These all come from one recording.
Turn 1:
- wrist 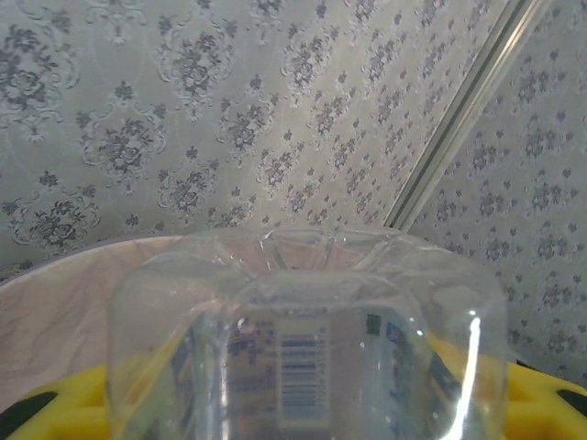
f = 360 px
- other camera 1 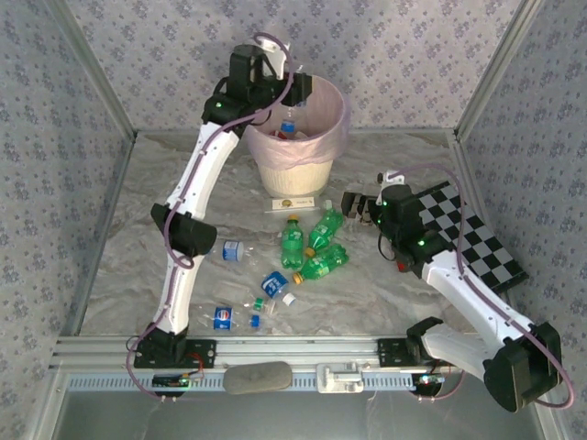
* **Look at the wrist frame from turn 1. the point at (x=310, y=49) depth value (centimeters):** 34
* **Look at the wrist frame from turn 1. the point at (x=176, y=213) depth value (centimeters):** 37
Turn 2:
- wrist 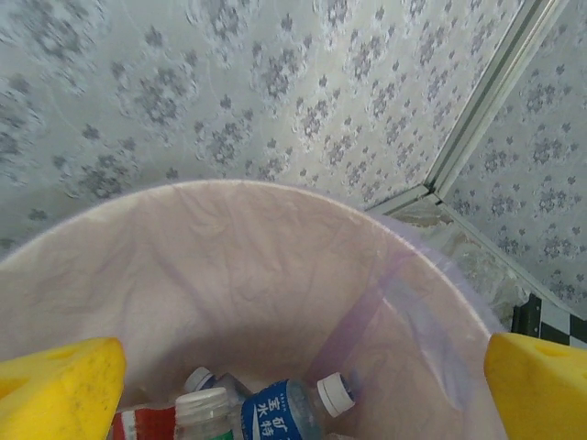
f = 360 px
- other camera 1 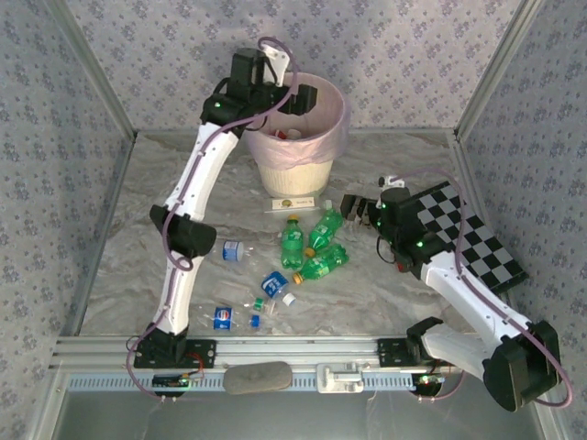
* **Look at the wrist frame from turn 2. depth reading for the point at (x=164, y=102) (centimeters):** 29
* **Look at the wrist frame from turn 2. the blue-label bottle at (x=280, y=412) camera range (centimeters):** 29
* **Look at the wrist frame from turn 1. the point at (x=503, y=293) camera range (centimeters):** 66
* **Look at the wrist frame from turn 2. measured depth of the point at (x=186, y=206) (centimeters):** 23
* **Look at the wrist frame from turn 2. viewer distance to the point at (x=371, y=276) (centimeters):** 24
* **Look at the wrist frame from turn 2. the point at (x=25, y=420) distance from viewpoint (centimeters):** 6
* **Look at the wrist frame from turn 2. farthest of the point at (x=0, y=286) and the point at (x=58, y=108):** point at (x=58, y=108)
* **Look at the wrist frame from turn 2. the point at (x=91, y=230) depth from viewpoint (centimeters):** 20
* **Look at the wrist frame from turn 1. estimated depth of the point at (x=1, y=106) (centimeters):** 22
